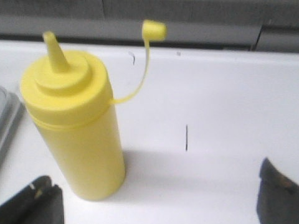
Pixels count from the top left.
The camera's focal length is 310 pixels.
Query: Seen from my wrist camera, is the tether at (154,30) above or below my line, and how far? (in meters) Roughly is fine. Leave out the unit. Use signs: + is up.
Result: 0.05
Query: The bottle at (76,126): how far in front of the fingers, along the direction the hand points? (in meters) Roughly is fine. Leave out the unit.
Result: 0.10
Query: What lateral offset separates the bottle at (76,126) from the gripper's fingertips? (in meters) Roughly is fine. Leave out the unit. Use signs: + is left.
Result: 0.06
